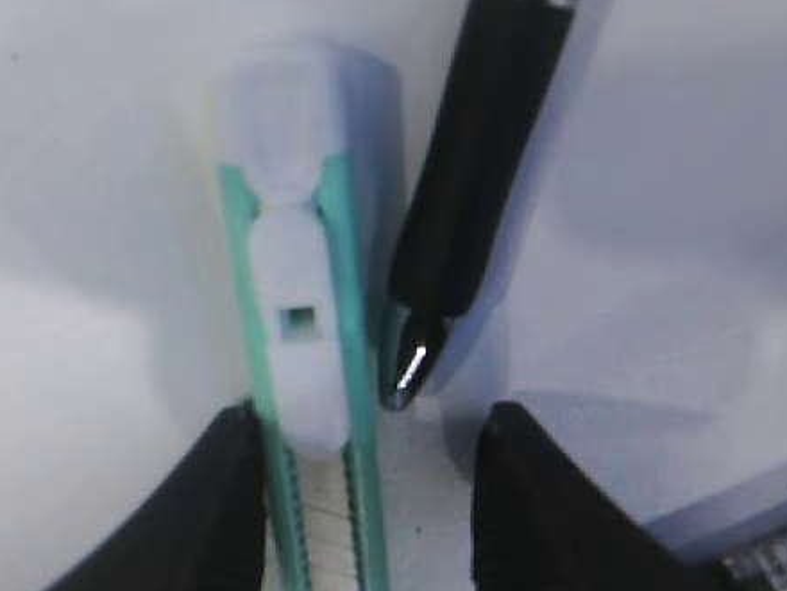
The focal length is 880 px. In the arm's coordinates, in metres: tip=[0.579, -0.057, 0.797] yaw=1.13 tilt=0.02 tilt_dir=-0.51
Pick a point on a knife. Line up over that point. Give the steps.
Knife: pixel (308, 443)
Where the gripper would land: (363, 432)
Offset right in the image ≈ -0.007 m
Offset up in the image ≈ 0.006 m
Image right, in the arm's axes = (cos(yaw), sin(yaw)) = (cos(1.13), sin(1.13)) = (0.427, 0.904)
Image up, in the arm's axes = (-sin(yaw), cos(yaw)) = (-0.904, 0.427)
Move = offset right × image right + offset up × image up = -0.007 × (0.427, 0.904) + 0.006 × (-0.904, 0.427) = (-0.008, -0.004) m
Goal = tip + move = (0.579, -0.057) + (-0.008, -0.004) = (0.571, -0.061) m
Distance to move = √((-0.008)² + (-0.004)²) = 0.009 m
Lined up before moving (within 0.02 m)? 0.009 < 0.02, so yes
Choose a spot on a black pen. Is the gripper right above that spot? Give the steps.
Black pen: pixel (487, 158)
Where the gripper would land: (363, 432)
Offset right in the image ≈ 0.014 m
Offset up in the image ≈ 0.041 m
Image right, in the arm's axes = (cos(yaw), sin(yaw)) = (cos(1.13), sin(1.13)) = (0.427, 0.904)
Image up, in the arm's axes = (-sin(yaw), cos(yaw)) = (-0.904, 0.427)
Move = offset right × image right + offset up × image up = 0.014 × (0.427, 0.904) + 0.041 × (-0.904, 0.427) = (-0.031, 0.030) m
Goal = tip + move = (0.579, -0.057) + (-0.031, 0.030) = (0.548, -0.027) m
Distance to move = √((-0.031)² + 0.030²) = 0.043 m
Lined up (within 0.02 m)? 0.043 ≥ 0.02, so no
